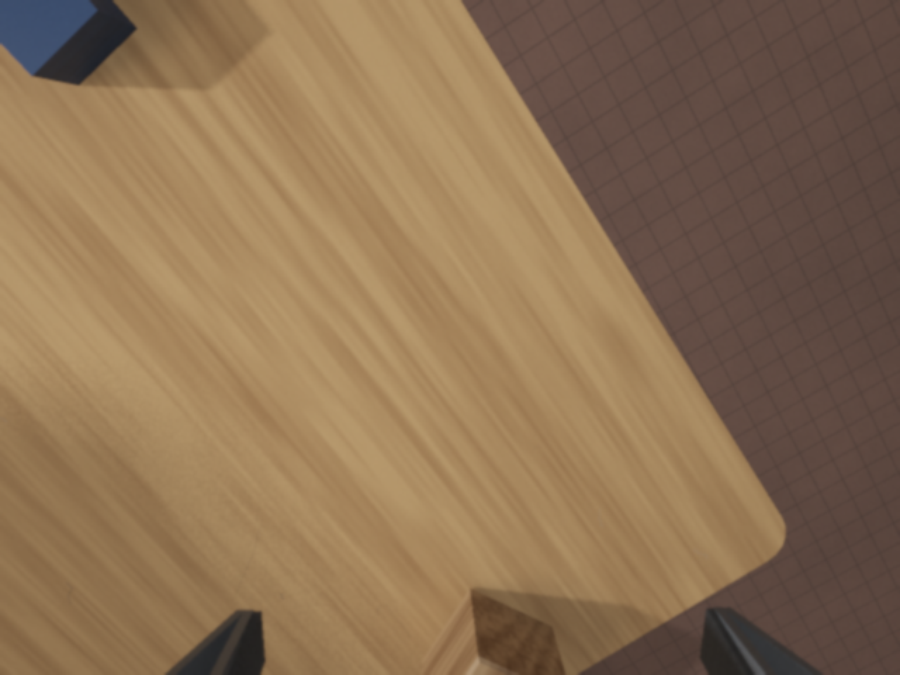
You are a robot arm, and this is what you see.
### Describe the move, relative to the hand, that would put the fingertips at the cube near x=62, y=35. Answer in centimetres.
left 12.2 centimeters / up 12.7 centimeters / forward 10.6 centimeters

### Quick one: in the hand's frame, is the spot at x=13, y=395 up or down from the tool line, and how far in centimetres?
up 0.2 centimeters

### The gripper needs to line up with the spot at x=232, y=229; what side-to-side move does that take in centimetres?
left 8.5 centimeters

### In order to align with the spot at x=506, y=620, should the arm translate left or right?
right

